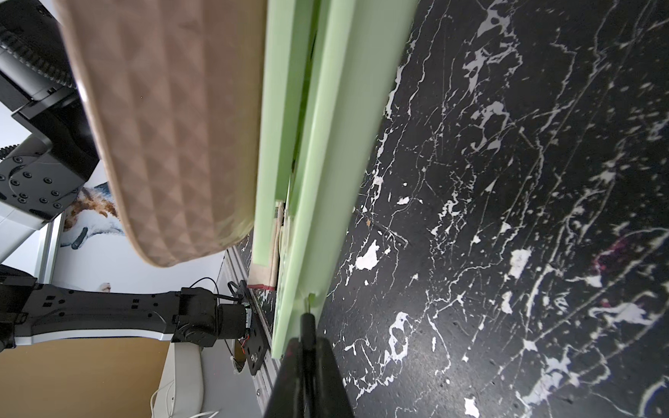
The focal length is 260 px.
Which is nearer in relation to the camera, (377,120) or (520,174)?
(377,120)

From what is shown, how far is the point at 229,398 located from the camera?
54.2cm

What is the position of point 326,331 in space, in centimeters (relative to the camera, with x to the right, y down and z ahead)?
(-1.2, 14.9, 33.8)

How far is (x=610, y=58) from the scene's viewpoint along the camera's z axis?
0.178m

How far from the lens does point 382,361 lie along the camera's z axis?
26.3 centimetres

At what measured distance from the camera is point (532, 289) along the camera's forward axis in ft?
0.606

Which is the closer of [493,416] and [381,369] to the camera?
[493,416]

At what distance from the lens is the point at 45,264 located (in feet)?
1.801

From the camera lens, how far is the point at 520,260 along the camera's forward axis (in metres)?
0.193

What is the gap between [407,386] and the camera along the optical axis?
23.8 cm

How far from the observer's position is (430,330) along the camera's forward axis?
9.14 inches

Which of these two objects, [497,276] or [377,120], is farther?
[497,276]

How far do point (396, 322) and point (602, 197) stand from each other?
17.5 centimetres

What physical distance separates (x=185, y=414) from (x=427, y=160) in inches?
31.95

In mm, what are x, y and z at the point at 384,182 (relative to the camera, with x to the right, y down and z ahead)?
(58, -30, 311)

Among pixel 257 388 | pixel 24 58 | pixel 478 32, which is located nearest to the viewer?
pixel 24 58

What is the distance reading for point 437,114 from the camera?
10.66 inches

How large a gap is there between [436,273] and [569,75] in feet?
0.542

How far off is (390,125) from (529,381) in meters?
0.252

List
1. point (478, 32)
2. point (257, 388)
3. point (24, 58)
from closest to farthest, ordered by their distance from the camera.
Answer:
point (24, 58)
point (478, 32)
point (257, 388)

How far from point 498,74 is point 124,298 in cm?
55.2

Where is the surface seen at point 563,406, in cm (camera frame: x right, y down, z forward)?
(13.3, 10.7, 16.3)

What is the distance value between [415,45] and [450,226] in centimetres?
21.2
